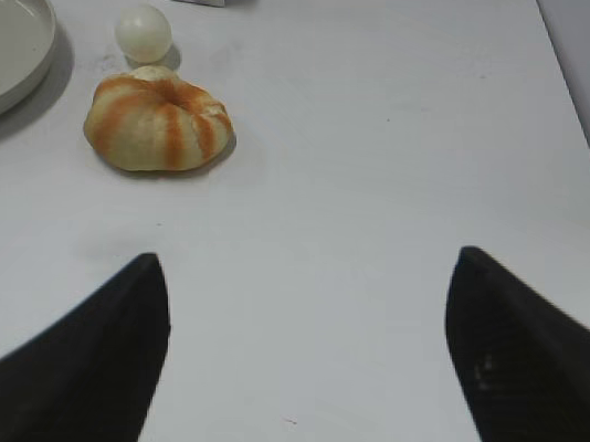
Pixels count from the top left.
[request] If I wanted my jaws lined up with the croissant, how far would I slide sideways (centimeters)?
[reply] left: 11.0 centimetres
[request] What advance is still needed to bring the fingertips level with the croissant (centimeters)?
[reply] approx. 27.5 centimetres
